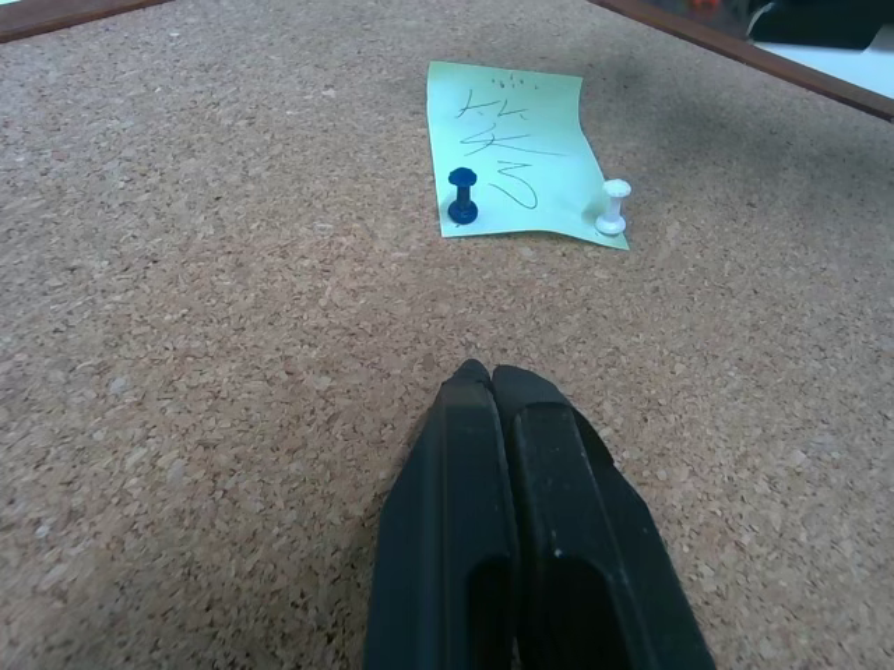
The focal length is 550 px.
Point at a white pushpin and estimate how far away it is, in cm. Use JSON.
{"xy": [612, 207], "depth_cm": 14.0}
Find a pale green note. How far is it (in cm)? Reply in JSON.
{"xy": [510, 148], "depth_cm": 16.4}
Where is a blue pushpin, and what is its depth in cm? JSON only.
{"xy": [463, 196], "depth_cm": 13.3}
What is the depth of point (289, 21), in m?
0.20
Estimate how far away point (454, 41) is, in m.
0.21
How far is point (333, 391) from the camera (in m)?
0.10
